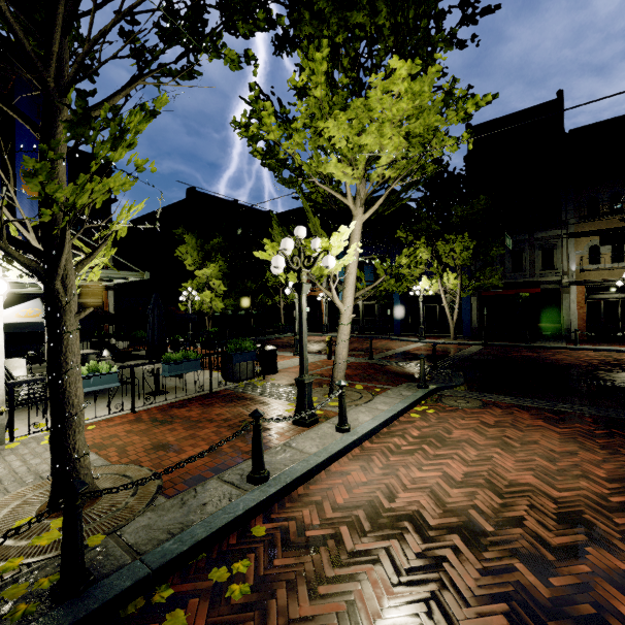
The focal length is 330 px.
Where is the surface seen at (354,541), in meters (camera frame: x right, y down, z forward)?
(0.41, 2.24, 3.27)

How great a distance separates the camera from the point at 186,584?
2.81m

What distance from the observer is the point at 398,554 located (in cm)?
309

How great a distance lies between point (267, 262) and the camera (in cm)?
2707

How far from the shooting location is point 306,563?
3.01m

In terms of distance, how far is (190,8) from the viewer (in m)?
4.18

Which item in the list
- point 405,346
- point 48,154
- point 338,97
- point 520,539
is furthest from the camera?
point 405,346

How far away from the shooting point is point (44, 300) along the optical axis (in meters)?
3.67

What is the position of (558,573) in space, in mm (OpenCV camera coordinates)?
(2078, 2207, 2835)

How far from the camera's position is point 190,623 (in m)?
2.46

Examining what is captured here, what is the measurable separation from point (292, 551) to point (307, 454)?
1.75 metres

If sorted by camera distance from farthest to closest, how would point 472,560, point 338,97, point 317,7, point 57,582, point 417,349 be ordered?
1. point 417,349
2. point 317,7
3. point 338,97
4. point 472,560
5. point 57,582

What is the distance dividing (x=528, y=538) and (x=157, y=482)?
4.16 meters

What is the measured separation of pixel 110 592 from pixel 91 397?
7250 millimetres

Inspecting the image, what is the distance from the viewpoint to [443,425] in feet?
20.8

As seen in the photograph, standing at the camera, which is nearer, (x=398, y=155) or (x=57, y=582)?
(x=57, y=582)

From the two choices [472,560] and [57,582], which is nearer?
[57,582]

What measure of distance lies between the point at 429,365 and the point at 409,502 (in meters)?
9.09

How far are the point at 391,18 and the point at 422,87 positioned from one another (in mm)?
1628

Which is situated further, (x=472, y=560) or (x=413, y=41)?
(x=413, y=41)

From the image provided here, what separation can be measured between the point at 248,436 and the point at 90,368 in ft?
11.7

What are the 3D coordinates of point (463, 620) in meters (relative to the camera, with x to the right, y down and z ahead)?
(1.10, 2.23, 2.44)

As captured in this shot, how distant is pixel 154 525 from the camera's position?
3.36 m
